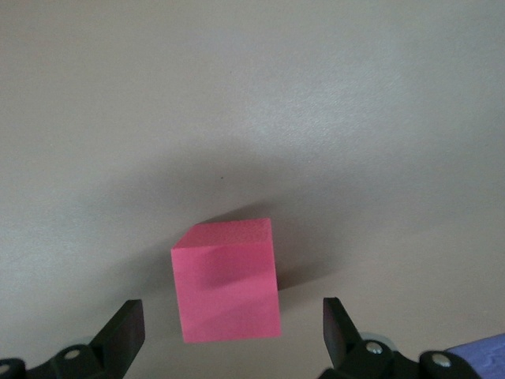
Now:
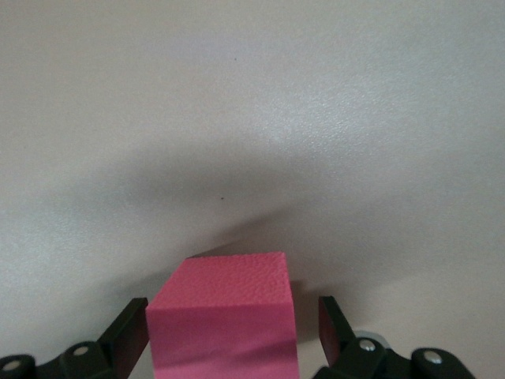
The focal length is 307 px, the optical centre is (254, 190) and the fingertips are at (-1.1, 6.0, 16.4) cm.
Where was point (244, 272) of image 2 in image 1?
[238, 229]
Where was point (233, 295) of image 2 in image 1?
[230, 240]
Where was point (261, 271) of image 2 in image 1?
[251, 228]
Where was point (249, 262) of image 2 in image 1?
[243, 224]
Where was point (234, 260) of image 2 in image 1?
[232, 223]
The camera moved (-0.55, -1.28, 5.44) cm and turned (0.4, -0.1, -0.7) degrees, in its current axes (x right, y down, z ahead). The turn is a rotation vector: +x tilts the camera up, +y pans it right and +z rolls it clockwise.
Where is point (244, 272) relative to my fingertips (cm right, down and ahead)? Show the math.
In image 1: (238, 229)
Lens distortion: small
Without the rotation = (238, 229) rotated by (-0.4, 0.1, 0.7) degrees = (238, 231)
Disparity in y = 231 - 272 = -41 px
Pixels from centre = 231 - 190 = 41 px
Depth = (focal length * move down - pixels from centre * move ahead) / disparity = (307 * (-1.28) - 41 * 5.44) / (-41) = (-392.96 - 223.04) / (-41) = -616 / (-41) = 15.0 cm
Right of the camera = (x - centre x) * depth / focal length = (244 - 254) * 15.0 / 307 = -0.5 cm
Down from the camera = (y - centre y) * depth / focal length = (272 - 190) * 15.0 / 307 = 4.0 cm
Offset = (right, down, depth) - fingertips = (-0.5, 4.0, 15.0) - (-1.1, 6.0, 16.4) = (0.6, -2.0, -1.4) cm
Between the fingers? no
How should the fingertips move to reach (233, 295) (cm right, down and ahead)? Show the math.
In image 1: (230, 240)
Lens distortion: small
Without the rotation = (230, 240) rotated by (-0.4, 0.1, 0.7) degrees = (230, 242)
Disparity in y = 242 - 295 = -53 px
Pixels from centre = 242 - 190 = 52 px
Depth = (focal length * move down - pixels from centre * move ahead) / disparity = (307 * (-1.28) - 52 * 5.44) / (-53) = (-392.96 - 282.88) / (-53) = -675.84 / (-53) = 12.8 cm
Right of the camera = (x - centre x) * depth / focal length = (233 - 254) * 12.8 / 307 = -0.9 cm
Down from the camera = (y - centre y) * depth / focal length = (295 - 190) * 12.8 / 307 = 4.4 cm
Offset = (right, down, depth) - fingertips = (-0.9, 4.4, 12.8) - (-1.1, 6.0, 16.4) = (0.2, -1.6, -3.6) cm
Between the fingers? no
